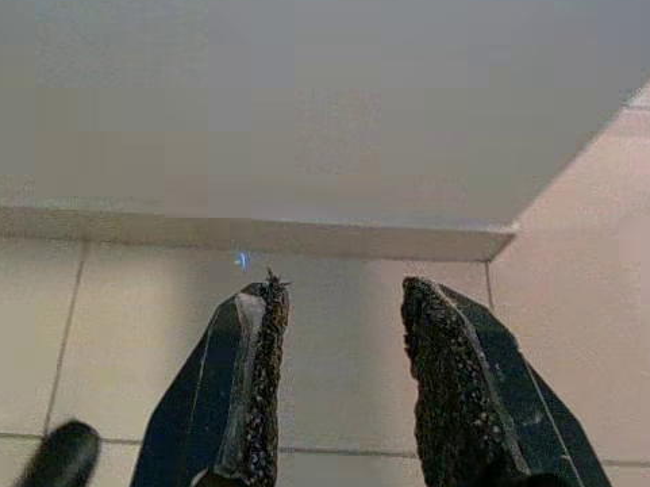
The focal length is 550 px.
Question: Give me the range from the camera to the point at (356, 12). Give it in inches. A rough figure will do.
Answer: 16

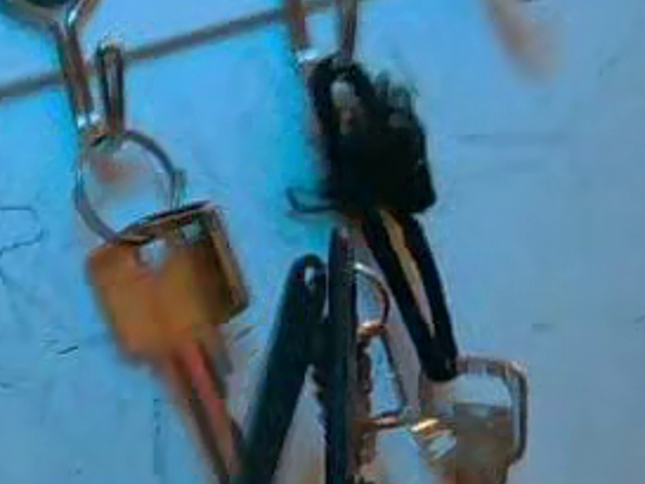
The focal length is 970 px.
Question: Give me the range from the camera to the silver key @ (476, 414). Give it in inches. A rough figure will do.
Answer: 7

